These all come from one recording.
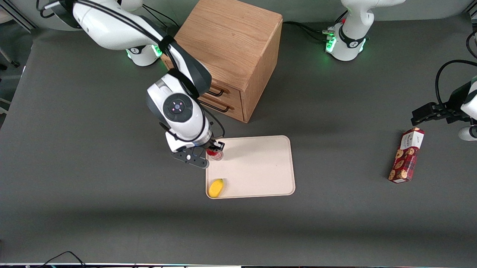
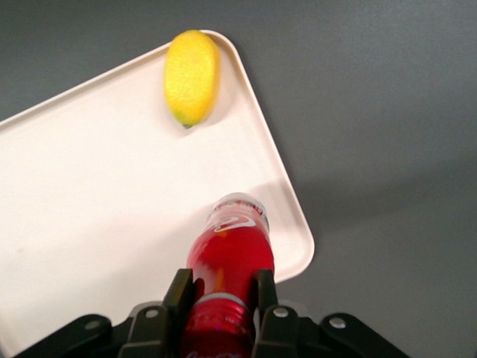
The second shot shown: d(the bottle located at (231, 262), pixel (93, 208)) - 249 millimetres
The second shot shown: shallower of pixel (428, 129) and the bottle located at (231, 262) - the bottle located at (231, 262)
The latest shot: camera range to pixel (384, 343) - 92 millimetres
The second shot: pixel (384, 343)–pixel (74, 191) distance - 330 millimetres
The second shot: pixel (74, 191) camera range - 342 millimetres
